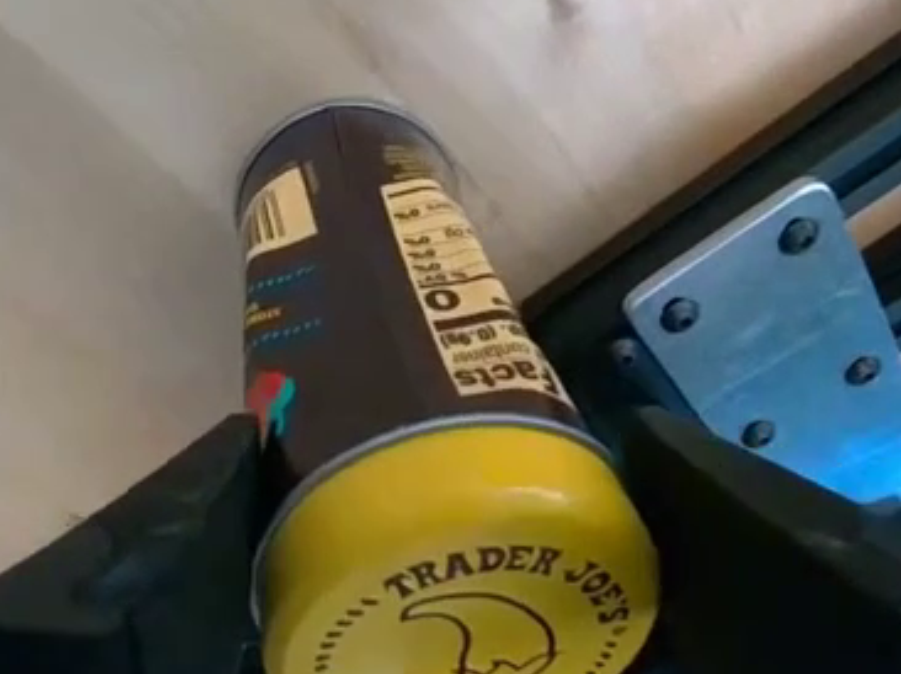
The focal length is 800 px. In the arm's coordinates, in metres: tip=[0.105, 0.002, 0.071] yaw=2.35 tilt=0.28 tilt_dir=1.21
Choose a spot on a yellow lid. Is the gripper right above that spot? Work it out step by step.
Yellow lid: at (459, 581)
Spot straight below the gripper: (433, 457)
Gap right in the image: about -0.003 m
Gap up in the image: about 0.008 m (measured parallel to the ground, though from here the point appears below the landing spot)
Image right, in the arm's axes = (cos(yaw), sin(yaw)) = (cos(2.35), sin(2.35)) = (-0.703, 0.711)
Image up, in the arm's axes = (-sin(yaw), cos(yaw)) = (-0.711, -0.703)
Move = gap right * image right + gap up * image up = -0.003 * (-0.703, 0.711) + 0.008 * (-0.711, -0.703) = (-0.004, -0.008) m
New position = tip + move = (0.105, 0.002) + (-0.004, -0.008) = (0.101, -0.006) m
Length of the move = sqrt((-0.004)^2 + (-0.008)^2) = 0.009 m
Lined up (within 0.02 m)? 0.009 < 0.02, so yes
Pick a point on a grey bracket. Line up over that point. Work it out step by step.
Grey bracket: at (754, 316)
Spot straight below the gripper: (433, 457)
Gap right in the image: about 0.092 m
Gap up in the image: about -0.029 m (measured parallel to the ground, though from here the point appears above the landing spot)
Image right, in the arm's axes = (cos(yaw), sin(yaw)) = (cos(2.35), sin(2.35)) = (-0.703, 0.711)
Image up, in the arm's axes = (-sin(yaw), cos(yaw)) = (-0.711, -0.703)
Move = gap right * image right + gap up * image up = 0.092 * (-0.703, 0.711) + (-0.029) * (-0.711, -0.703) = (-0.044, 0.086) m
New position = tip + move = (0.105, 0.002) + (-0.044, 0.086) = (0.061, 0.088) m
Length of the move = sqrt((-0.044)^2 + 0.086^2) = 0.097 m
Lined up to begin with (within 0.02 m)? 0.097 >= 0.02, so no
